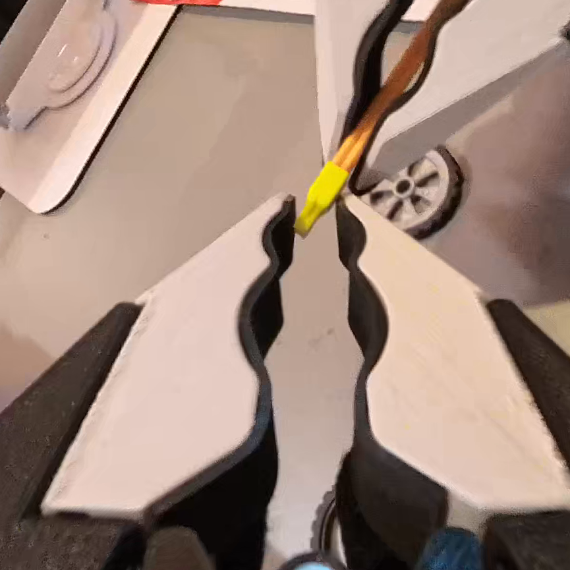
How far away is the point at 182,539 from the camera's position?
62mm

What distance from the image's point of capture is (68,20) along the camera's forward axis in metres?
0.45

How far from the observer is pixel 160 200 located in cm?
31.5

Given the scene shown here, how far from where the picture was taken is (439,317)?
0.297 feet

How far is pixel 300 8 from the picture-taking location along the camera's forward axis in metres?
0.29

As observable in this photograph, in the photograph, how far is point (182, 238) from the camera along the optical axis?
0.29m

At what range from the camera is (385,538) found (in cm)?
7.9
